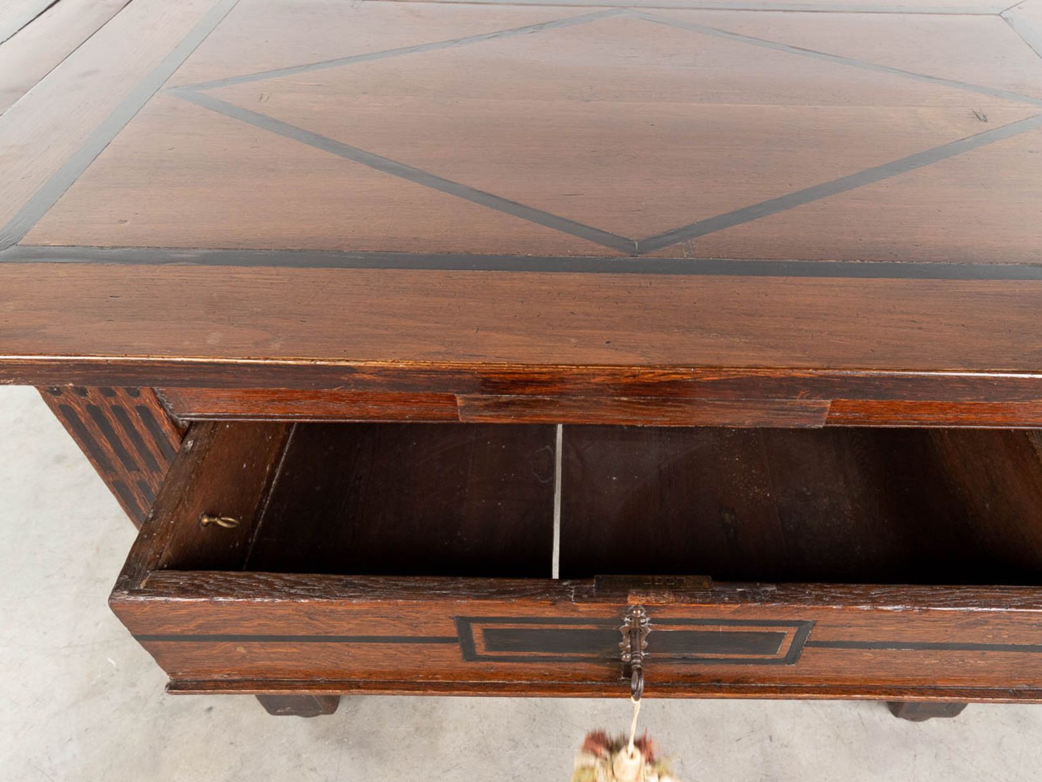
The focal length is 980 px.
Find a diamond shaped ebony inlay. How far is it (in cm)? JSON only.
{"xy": [626, 124], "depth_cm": 92.2}
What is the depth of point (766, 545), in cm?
93.7
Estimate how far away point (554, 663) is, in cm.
80.8
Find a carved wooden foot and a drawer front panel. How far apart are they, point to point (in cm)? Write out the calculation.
Carved wooden foot: at (298, 704), depth ≈ 93.1 cm
Drawer front panel: at (592, 618), depth ≈ 74.8 cm
Offset in the image plane ≈ 30.5 cm
Depth offset = 93.1 − 74.8 = 18.3 cm
Straight-line distance = √(offset in the image plane² + depth offset²) = √(30.5² + 18.3²) = 35.6 cm
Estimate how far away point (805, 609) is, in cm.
73.6
